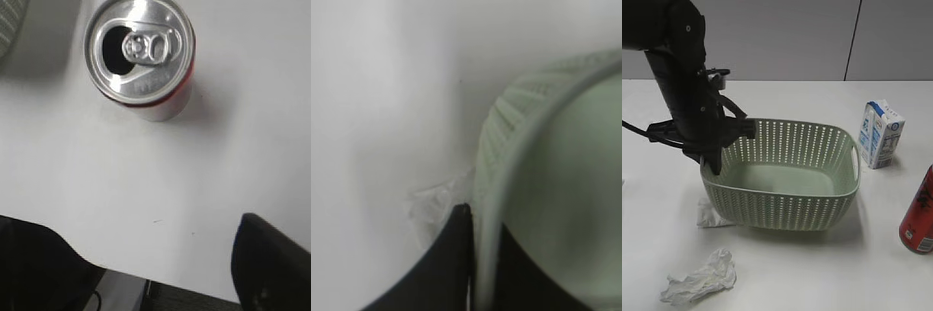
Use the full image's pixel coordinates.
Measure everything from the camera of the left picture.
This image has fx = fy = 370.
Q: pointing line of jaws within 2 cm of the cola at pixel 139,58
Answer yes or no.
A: no
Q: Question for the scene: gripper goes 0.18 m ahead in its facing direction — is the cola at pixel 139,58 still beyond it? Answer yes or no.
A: no
